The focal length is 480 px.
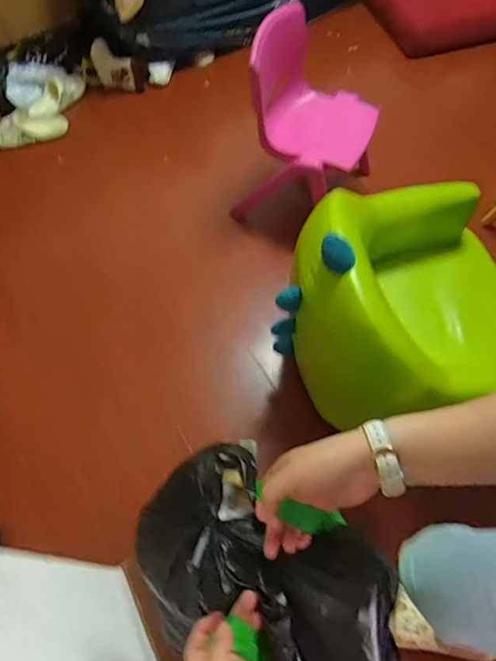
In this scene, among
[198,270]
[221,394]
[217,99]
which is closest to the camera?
[221,394]

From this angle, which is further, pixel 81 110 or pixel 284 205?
pixel 81 110

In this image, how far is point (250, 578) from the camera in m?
0.447

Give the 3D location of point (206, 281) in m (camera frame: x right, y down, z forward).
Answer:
(-0.120, -0.145, 1.379)

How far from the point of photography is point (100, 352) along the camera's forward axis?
1.303 metres

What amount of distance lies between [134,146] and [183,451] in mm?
1194

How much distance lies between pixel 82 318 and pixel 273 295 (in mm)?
546

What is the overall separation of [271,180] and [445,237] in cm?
52.1

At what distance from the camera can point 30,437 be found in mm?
1164

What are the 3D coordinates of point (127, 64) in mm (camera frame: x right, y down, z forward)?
(-442, -977, 1686)

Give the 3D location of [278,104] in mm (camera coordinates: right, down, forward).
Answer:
(89, -669, 1384)

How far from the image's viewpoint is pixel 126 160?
5.762 feet

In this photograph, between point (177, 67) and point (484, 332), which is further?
point (177, 67)

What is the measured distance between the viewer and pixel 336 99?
4.456ft

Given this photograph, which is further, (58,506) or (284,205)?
(284,205)

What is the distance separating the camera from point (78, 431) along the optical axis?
117.8 cm

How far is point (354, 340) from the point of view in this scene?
0.886 metres

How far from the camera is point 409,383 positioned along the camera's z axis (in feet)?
2.851

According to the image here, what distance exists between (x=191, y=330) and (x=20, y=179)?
83.6 centimetres

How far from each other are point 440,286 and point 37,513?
103.6 cm

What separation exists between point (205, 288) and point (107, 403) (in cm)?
41.5

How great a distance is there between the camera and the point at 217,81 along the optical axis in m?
1.774

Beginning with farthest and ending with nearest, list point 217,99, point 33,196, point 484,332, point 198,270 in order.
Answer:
1. point 217,99
2. point 33,196
3. point 198,270
4. point 484,332
